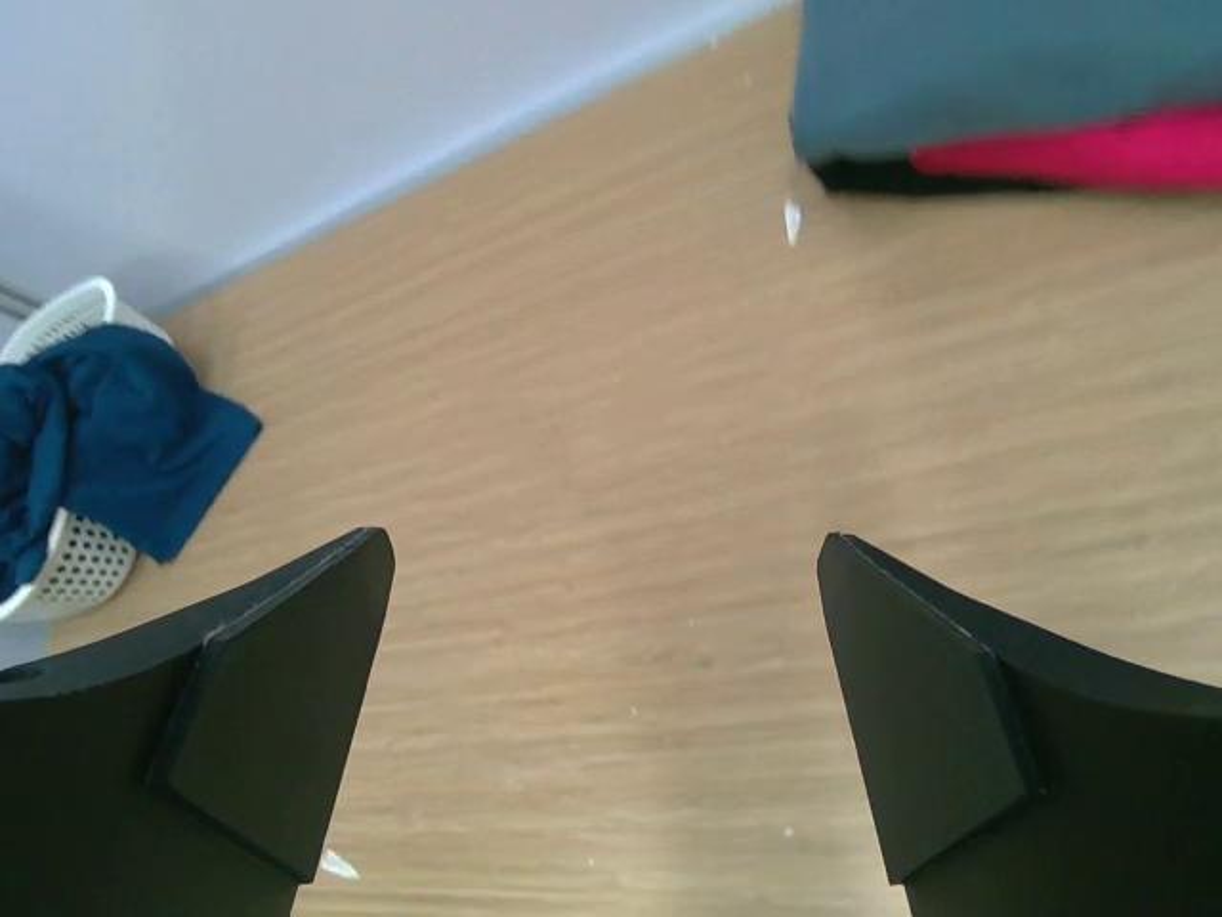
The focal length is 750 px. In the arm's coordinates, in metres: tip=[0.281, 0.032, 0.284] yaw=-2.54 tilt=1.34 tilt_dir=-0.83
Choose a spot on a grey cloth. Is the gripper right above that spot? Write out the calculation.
Grey cloth: pixel (898, 75)
Spot straight below the gripper: (878, 693)
Offset right in the image ≈ 0.068 m
Offset up in the image ≈ 0.289 m
Image right, in the arm's axes = (cos(yaw), sin(yaw)) = (cos(-2.54), sin(-2.54)) = (-0.824, -0.566)
Image up, in the arm's axes = (-sin(yaw), cos(yaw)) = (0.566, -0.824)
Move = offset right · image right + offset up · image up = 0.068 · (-0.824, -0.566) + 0.289 · (0.566, -0.824) = (0.108, -0.277) m
Target = tip + move = (0.281, 0.032) + (0.108, -0.277) = (0.389, -0.245) m
Distance to move = √(0.108² + (-0.277)²) = 0.297 m
Lined up (within 0.02 m)? 0.297 ≥ 0.02, so no
